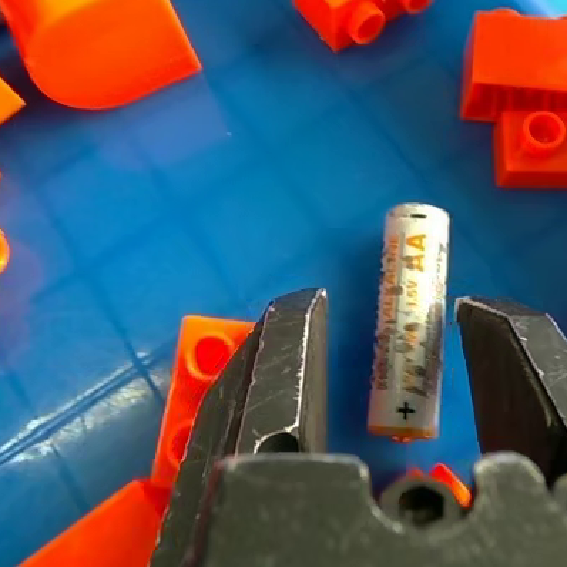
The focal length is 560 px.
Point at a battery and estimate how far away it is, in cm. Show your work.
Pixel: (413, 318)
Edges: (402, 439), (415, 204)
Span in pixels = √((415 - 402)² + (439 - 204)²) = 235 px
True span ≈ 4.9 cm
Depth = focal length × true span / span in pixels = 560 × 4.9 / 235 = 11.7 cm
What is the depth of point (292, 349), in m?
0.079
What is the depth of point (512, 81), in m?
0.124
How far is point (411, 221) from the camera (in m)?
0.120
